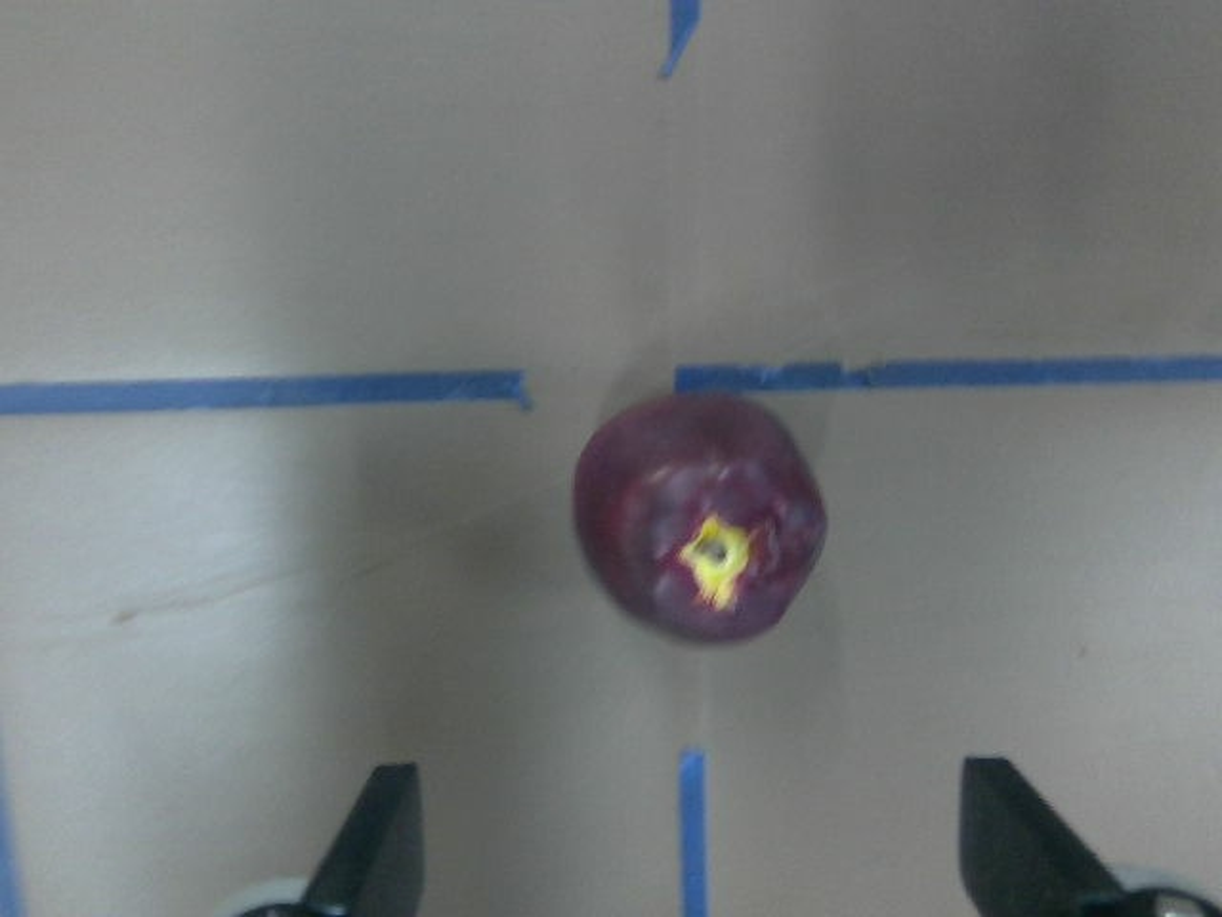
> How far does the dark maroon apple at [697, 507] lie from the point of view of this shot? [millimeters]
approximately 262 mm
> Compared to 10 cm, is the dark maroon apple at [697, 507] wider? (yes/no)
no
